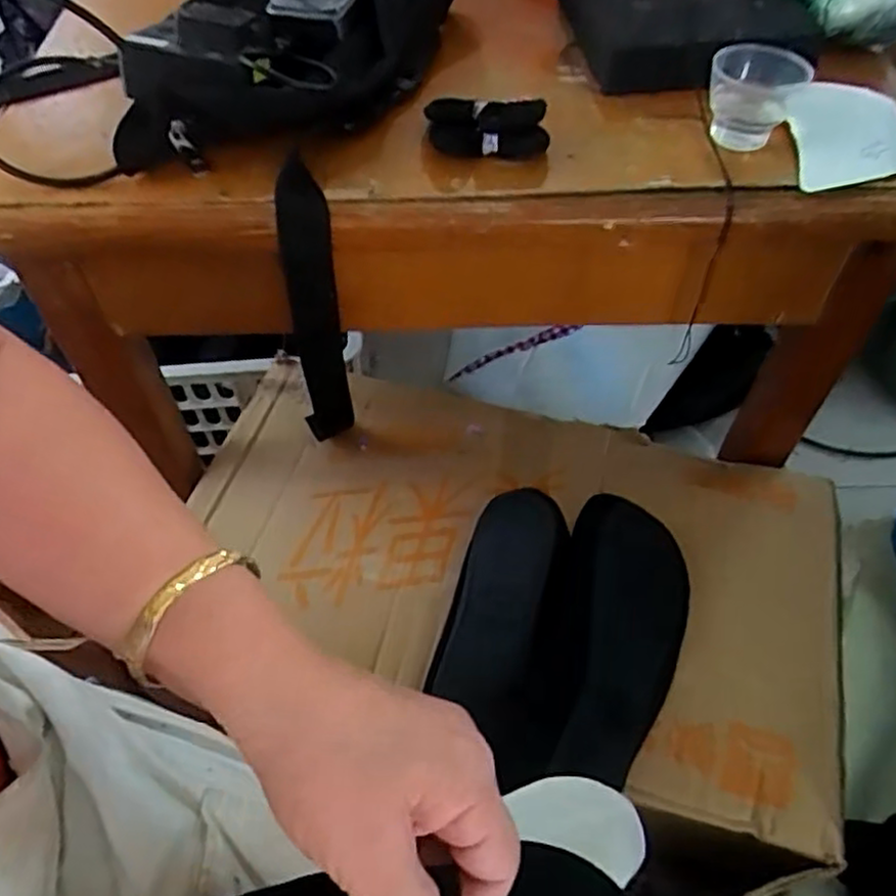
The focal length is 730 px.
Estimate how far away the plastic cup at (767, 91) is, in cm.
45.3
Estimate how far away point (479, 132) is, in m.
0.438
